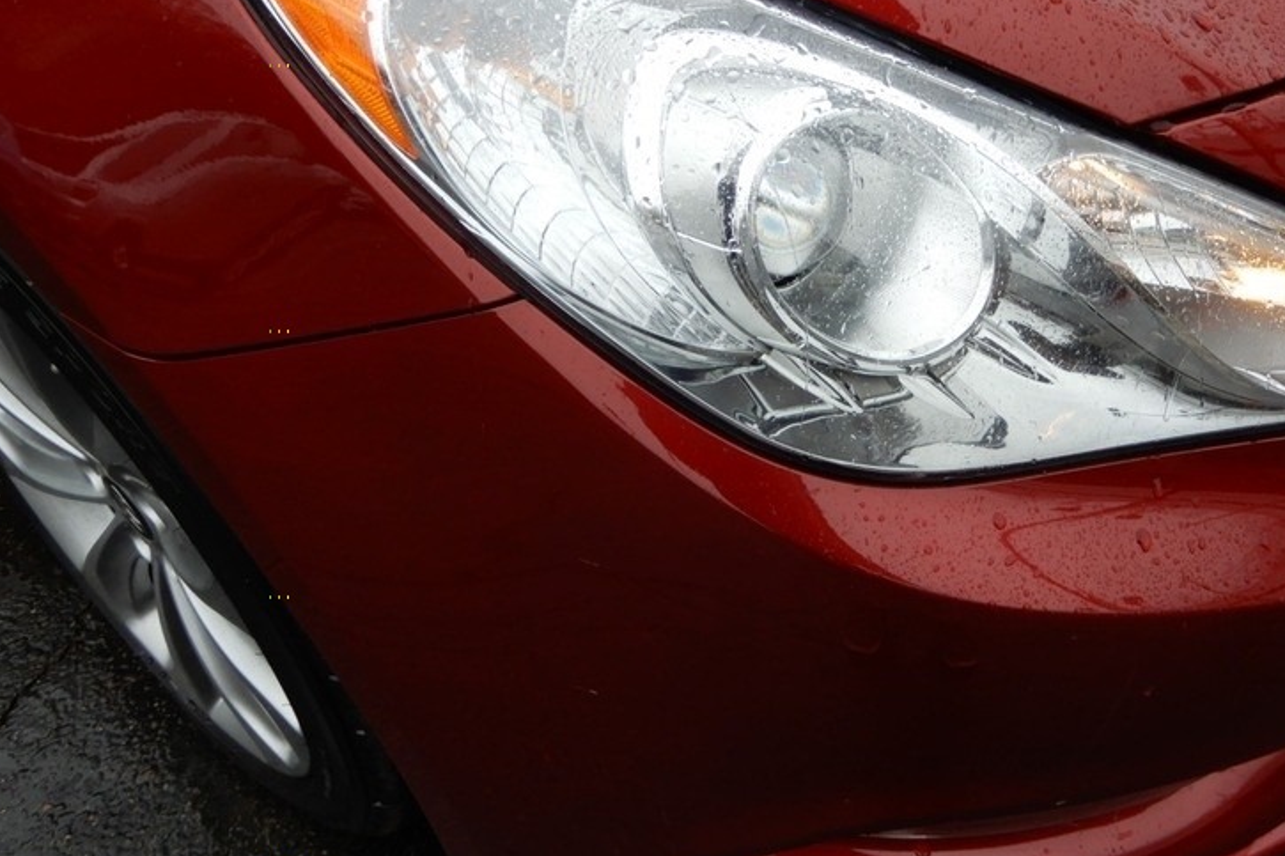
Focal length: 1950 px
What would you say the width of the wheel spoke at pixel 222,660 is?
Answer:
51 millimeters
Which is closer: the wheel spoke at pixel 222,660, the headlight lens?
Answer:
the headlight lens
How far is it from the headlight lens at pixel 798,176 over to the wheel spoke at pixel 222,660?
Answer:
585 millimeters
